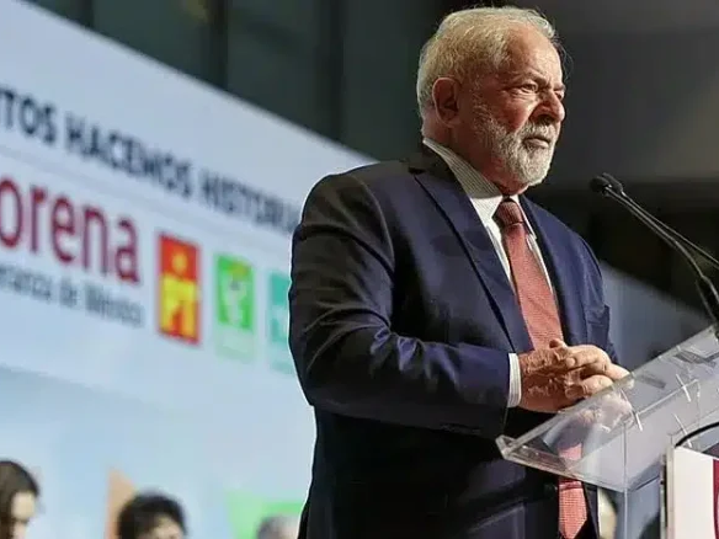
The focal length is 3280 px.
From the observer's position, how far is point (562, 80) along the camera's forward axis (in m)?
4.23

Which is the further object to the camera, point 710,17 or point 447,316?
point 710,17

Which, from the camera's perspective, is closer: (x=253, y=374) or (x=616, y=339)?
(x=253, y=374)

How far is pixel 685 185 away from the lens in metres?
16.8

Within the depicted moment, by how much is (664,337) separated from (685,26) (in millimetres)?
1604

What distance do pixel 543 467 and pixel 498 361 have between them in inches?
5.0

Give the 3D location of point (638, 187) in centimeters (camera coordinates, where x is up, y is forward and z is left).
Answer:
(43, 1704, -145)

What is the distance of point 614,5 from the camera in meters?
16.2

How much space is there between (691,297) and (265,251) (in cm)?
972

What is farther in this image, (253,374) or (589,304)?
(253,374)

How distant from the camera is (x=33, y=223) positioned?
798cm

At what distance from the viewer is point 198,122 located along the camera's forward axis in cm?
964

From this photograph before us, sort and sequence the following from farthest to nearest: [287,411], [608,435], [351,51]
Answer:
[351,51], [287,411], [608,435]

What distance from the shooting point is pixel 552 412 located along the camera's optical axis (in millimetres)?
3680

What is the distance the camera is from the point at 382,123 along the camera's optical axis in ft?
47.8

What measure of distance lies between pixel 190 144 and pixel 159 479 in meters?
1.14

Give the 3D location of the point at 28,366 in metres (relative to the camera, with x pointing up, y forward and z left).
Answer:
(-0.24, 8.01, 0.81)

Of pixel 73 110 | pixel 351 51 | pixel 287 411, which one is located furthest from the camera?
pixel 351 51

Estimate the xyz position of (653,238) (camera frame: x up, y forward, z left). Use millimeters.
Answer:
(181, 18887, -1691)

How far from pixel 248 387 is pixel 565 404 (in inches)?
241

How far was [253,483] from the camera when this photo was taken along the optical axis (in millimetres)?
9656

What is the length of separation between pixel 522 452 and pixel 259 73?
30.8 feet

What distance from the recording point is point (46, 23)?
27.5 ft
